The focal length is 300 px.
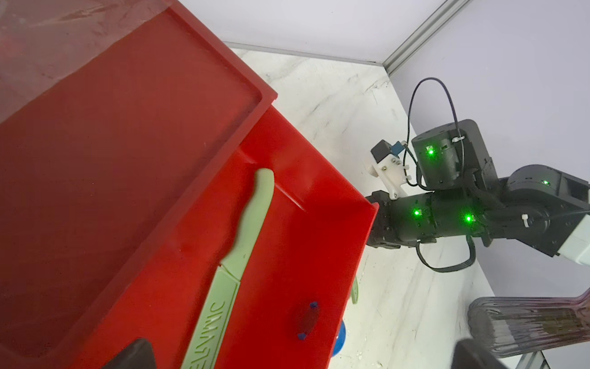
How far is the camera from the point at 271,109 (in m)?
0.21

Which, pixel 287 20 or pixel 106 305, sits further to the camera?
pixel 287 20

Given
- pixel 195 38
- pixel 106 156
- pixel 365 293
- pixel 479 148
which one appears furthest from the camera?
pixel 365 293

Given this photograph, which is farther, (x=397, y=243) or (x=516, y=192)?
(x=397, y=243)

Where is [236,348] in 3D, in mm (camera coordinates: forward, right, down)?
(204, -38, 102)

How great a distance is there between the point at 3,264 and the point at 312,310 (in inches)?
6.24

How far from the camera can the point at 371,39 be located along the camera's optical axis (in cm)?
71.5

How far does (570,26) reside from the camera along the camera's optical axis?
0.55m

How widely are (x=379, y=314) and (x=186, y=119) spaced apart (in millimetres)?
425

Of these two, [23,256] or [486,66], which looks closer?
[23,256]

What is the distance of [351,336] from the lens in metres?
0.43

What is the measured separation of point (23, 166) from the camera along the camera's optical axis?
120 mm

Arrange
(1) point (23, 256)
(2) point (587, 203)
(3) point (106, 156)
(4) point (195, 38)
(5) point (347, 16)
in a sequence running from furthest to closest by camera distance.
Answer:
1. (5) point (347, 16)
2. (2) point (587, 203)
3. (4) point (195, 38)
4. (3) point (106, 156)
5. (1) point (23, 256)

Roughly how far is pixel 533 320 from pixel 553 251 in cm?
32.2

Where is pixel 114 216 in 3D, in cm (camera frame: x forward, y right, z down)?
(13.0, -7.5, 1.3)

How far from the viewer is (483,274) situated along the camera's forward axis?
680 mm

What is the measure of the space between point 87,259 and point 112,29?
0.11 m

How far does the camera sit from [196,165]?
158mm

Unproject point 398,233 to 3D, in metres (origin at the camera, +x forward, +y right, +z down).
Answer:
(0.402, 0.140, 0.061)

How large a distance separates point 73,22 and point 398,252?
1.753ft

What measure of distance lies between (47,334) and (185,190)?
0.07m

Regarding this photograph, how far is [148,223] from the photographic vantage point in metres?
0.14

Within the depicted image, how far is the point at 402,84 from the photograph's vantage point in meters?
0.83
